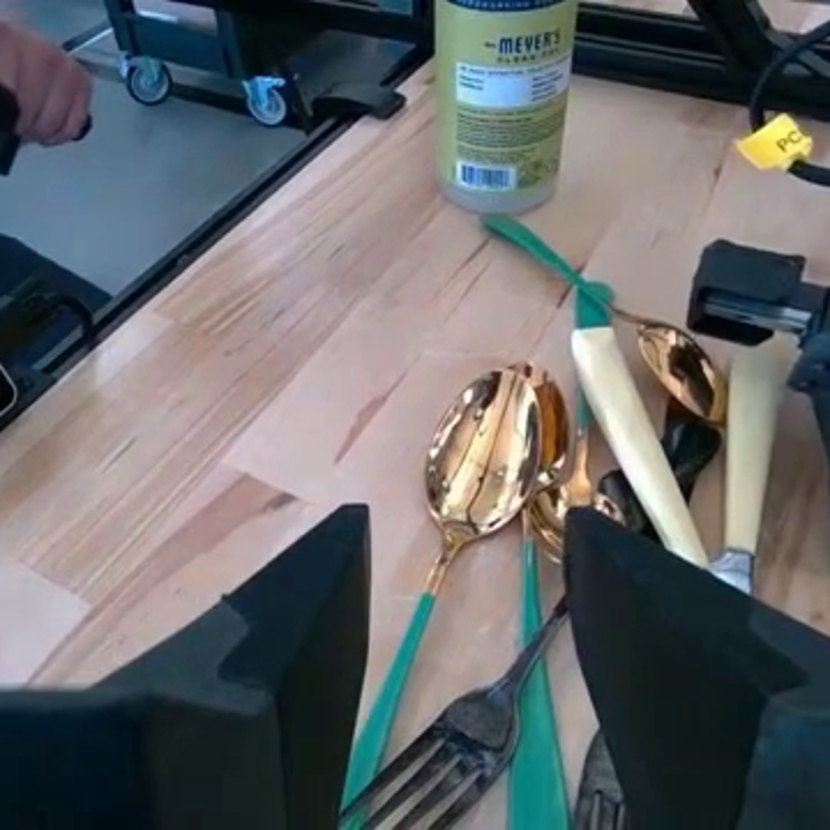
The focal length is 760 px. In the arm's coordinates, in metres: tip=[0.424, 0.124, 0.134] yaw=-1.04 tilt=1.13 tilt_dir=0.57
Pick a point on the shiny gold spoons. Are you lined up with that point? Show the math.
Shiny gold spoons: pixel (501, 462)
Spot straight below the gripper: (478, 825)
Gap right in the image ≈ 0.016 m
Gap up in the image ≈ 0.114 m
Image right, in the arm's axes = (cos(yaw), sin(yaw)) = (cos(-1.04), sin(-1.04)) = (0.506, -0.862)
Image up, in the arm's axes = (-sin(yaw), cos(yaw)) = (0.862, 0.506)
Move = gap right × image right + gap up × image up = 0.016 × (0.506, -0.862) + 0.114 × (0.862, 0.506) = (0.106, 0.044) m
New position = tip + move = (0.424, 0.124) + (0.106, 0.044) = (0.530, 0.168) m
Length of the move = √(0.106² + 0.044²) = 0.115 m
Lined up (within 0.02 m)? 0.115 ≥ 0.02, so no
